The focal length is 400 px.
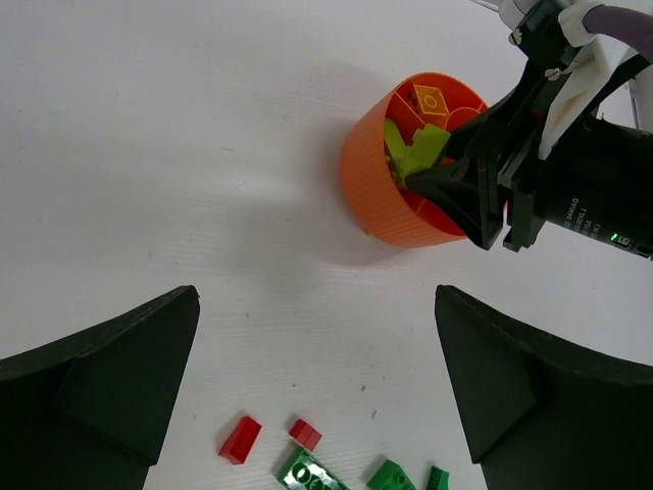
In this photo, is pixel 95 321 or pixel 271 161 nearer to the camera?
pixel 95 321

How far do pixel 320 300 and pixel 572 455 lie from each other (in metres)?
0.311

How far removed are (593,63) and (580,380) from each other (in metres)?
0.160

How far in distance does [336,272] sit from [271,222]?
7.8 cm

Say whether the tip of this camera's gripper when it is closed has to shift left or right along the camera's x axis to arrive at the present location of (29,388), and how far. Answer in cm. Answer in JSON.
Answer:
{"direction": "left", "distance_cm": 4.6}

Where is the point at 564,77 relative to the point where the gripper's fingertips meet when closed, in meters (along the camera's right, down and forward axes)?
(0.113, -0.095, 0.031)

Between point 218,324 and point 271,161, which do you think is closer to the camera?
point 218,324

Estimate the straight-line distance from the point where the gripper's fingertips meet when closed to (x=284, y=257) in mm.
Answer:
219

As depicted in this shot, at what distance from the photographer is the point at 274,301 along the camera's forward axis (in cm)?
35.5

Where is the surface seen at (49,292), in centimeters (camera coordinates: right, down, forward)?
(-20.0, 3.0, 28.2)

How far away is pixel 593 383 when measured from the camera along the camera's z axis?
0.061 metres

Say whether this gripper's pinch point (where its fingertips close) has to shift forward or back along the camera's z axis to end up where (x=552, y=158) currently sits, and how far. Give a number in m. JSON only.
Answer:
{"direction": "forward", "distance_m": 0.042}

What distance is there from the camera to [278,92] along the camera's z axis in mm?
388

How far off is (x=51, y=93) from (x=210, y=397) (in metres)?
0.266

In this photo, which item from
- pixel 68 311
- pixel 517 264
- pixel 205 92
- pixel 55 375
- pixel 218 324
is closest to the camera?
pixel 55 375

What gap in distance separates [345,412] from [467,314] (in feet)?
0.935

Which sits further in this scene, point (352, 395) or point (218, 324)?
point (352, 395)

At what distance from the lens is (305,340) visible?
0.362 metres

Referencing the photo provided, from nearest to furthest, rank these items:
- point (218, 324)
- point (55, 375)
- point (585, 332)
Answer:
point (55, 375), point (218, 324), point (585, 332)

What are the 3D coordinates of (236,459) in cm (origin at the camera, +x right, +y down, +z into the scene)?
(-7.2, 16.1, 30.5)

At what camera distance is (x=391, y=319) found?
1.332 ft

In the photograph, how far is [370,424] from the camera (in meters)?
0.378

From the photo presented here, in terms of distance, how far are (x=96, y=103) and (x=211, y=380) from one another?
23.9 cm

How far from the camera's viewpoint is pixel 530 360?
0.264ft

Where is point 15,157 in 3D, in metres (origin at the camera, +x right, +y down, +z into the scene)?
(-0.227, -0.067, 0.286)

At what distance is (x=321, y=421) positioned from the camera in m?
0.357

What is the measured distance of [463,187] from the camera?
246 mm
